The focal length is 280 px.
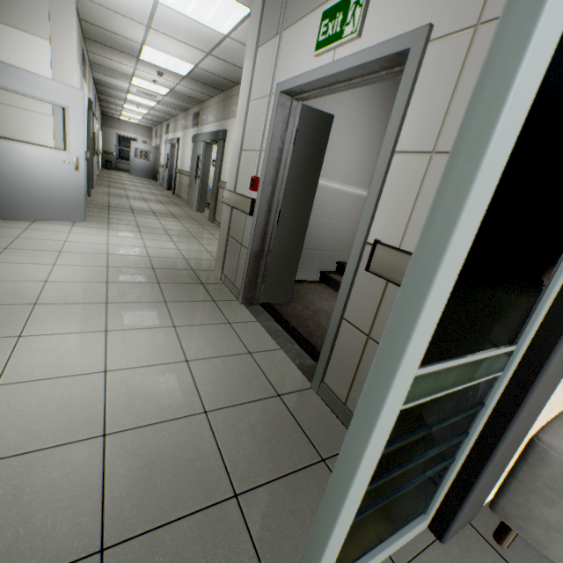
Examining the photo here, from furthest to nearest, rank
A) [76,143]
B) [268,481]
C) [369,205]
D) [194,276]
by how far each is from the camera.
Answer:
1. [76,143]
2. [194,276]
3. [369,205]
4. [268,481]

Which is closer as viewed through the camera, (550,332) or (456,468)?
(550,332)

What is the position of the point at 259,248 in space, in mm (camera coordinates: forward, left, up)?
(3004, 230, 352)

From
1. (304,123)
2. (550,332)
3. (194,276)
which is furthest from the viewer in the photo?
(194,276)

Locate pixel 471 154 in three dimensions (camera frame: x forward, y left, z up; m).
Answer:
(0.49, -0.33, 0.22)

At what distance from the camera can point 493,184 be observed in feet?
1.69

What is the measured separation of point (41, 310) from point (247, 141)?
2523 millimetres

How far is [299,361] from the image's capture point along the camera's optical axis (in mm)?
2344

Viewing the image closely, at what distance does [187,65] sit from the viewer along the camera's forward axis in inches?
234

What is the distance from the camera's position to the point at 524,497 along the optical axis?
3.83 ft

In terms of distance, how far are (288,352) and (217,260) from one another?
1908mm

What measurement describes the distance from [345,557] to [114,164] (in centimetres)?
2394

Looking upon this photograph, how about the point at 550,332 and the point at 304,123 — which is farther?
the point at 304,123

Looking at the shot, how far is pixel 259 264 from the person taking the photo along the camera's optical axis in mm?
3072

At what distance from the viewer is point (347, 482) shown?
726 millimetres

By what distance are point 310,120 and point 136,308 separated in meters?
2.44

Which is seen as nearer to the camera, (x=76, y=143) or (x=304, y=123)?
(x=304, y=123)

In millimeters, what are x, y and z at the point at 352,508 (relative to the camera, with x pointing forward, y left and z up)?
(768, -193, -618)

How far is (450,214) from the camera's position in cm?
52

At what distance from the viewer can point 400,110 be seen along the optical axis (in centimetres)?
146

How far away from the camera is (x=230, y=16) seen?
3.76m

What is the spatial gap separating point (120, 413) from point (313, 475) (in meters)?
1.07

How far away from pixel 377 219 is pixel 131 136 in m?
23.1
